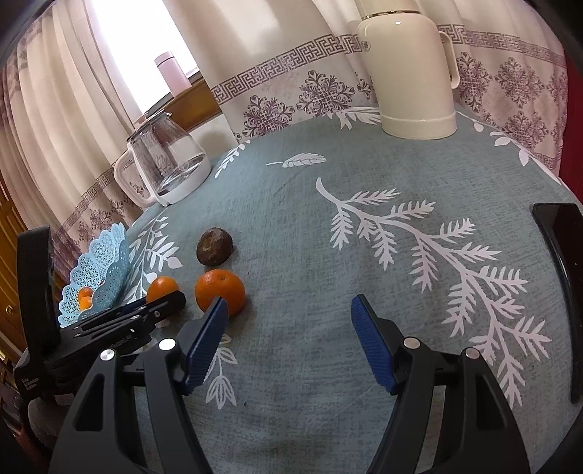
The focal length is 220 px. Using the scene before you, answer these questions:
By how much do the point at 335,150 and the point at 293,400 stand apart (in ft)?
0.965

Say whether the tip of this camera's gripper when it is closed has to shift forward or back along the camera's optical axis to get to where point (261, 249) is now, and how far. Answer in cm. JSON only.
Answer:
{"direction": "forward", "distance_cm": 8.2}

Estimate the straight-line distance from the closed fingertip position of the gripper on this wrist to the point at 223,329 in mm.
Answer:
43

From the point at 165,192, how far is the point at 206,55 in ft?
1.107

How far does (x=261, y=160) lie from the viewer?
371 mm

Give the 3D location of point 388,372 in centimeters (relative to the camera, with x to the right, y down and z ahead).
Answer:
(3.5, 4.7, 6.4)

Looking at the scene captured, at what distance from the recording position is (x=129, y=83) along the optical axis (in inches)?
19.47

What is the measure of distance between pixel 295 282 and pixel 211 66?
1.704 feet

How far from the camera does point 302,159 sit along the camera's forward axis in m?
0.309

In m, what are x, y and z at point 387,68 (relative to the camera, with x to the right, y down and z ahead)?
(0.126, -0.221, 0.204)

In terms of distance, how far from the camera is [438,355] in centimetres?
6.6

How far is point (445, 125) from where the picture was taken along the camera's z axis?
0.732 feet

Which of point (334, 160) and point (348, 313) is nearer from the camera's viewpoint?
point (348, 313)

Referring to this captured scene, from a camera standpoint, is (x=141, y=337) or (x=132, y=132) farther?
(x=132, y=132)

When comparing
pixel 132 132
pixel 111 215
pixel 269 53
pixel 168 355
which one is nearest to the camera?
pixel 168 355

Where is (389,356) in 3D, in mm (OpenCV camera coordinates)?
(36, 42, 67)

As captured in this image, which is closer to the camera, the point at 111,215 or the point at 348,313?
the point at 348,313

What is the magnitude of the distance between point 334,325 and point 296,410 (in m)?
0.058

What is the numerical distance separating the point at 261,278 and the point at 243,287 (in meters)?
0.022

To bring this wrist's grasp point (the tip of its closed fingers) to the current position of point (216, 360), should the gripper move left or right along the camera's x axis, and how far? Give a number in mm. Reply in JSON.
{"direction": "left", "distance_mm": 55}

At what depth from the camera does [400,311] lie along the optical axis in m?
0.119

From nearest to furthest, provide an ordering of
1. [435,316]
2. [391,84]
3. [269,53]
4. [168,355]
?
[168,355]
[435,316]
[391,84]
[269,53]

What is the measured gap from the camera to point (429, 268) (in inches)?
5.03

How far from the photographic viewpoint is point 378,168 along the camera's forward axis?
22.6cm

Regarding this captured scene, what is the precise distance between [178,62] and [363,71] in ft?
1.842

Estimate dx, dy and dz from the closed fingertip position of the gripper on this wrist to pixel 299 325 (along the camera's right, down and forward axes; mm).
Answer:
(5, 20, 12)

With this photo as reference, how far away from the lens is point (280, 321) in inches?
5.85
